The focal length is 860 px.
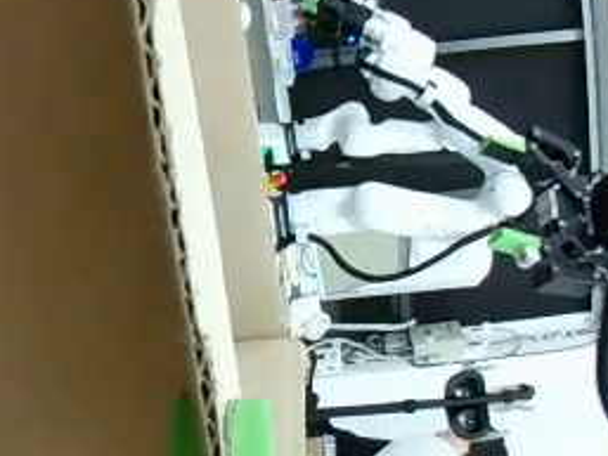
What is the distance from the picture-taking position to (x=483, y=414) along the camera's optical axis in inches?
77.93

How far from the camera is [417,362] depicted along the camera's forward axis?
5.195 metres

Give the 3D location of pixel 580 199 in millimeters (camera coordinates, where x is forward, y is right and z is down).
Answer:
(729, 244, -24)

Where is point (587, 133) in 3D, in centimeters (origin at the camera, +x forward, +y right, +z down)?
(478.1, 165.3, -53.8)

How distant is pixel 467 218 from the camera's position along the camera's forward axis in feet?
6.629

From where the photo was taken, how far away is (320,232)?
2.073 meters

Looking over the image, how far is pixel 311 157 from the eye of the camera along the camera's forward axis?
284.8 centimetres

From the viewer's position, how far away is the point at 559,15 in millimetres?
4549

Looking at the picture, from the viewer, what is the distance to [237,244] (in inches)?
20.72

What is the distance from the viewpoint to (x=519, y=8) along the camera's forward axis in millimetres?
4570

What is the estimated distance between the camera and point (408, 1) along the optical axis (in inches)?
182.49

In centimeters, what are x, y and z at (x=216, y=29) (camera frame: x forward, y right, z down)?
(48.5, -4.9, -11.5)
